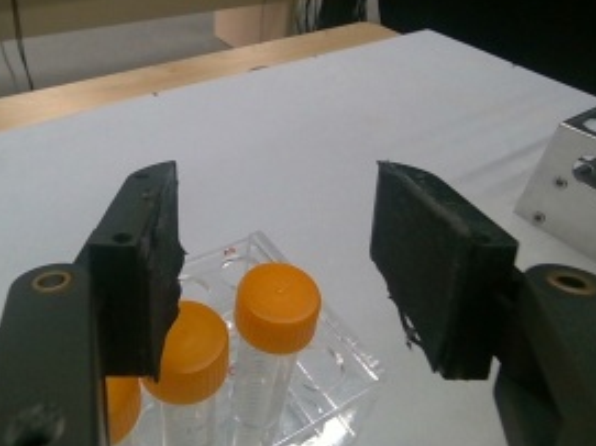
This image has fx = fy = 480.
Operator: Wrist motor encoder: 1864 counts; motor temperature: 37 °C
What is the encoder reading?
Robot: 1864 counts
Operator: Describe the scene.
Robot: An open two-jaw gripper is above a pale tabletop. Below it, clear tubes with orange caps stand in a transparent rack. A metallic object sits at the right, and a wooden surface is visible in the background.
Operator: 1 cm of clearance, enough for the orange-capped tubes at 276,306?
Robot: no
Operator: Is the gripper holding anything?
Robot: No, the jaws are open with nothing held between them.
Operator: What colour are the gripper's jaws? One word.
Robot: Black
